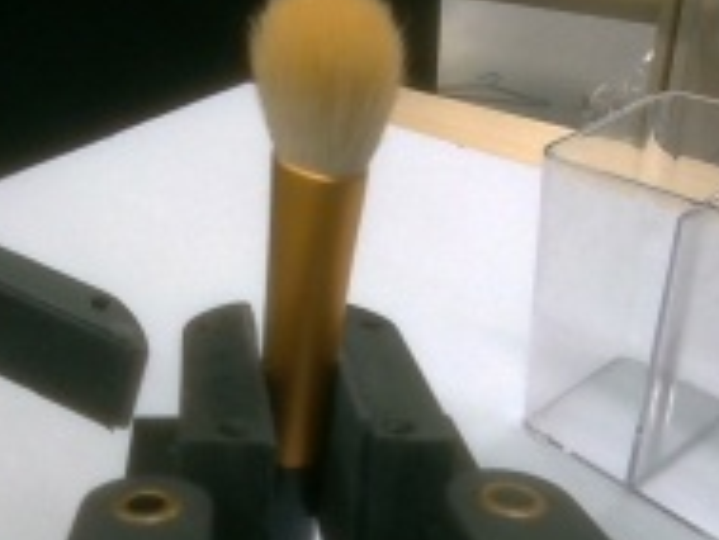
From the camera, how far is the point at [682, 165]? (in centimetres)
27.6
From the camera, how far is the point at [526, 77]? (in centimetres)
238.7
From the camera, how far is the point at [576, 199]? (in centimetres)
24.0
From the camera, how far is the point at [481, 51]? (in centimetres)
260.6
From the camera, how far is the point at [515, 233]? (in centimetres)
41.2
From the camera, how far is the point at [211, 161]? (in centimetres)
50.0
How far is the point at [511, 431] from me, looking through this camera? (in centimetres)
29.5
Let me check the distance from the point at [481, 51] to the point at [515, 233]. (in centimetres)
229.9
